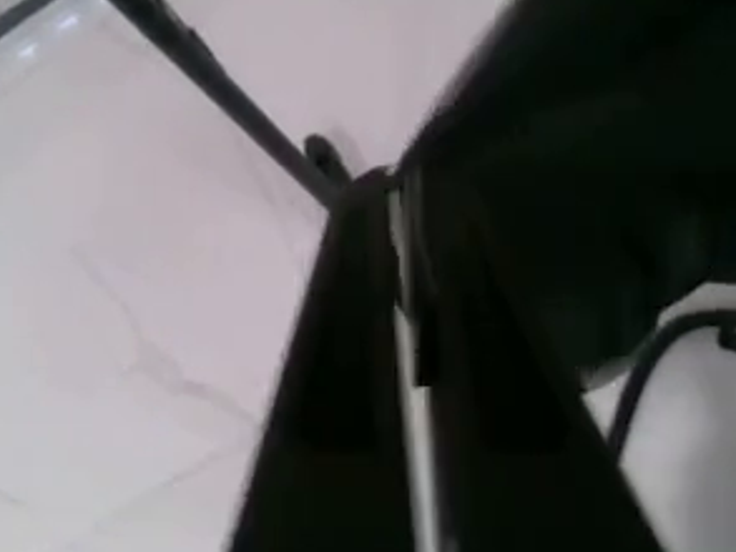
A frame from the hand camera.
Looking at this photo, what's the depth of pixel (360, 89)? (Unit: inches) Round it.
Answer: 47 in
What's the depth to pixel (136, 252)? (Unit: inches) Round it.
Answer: 48 in
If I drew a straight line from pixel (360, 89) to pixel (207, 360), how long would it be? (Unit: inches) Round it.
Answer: 18 in
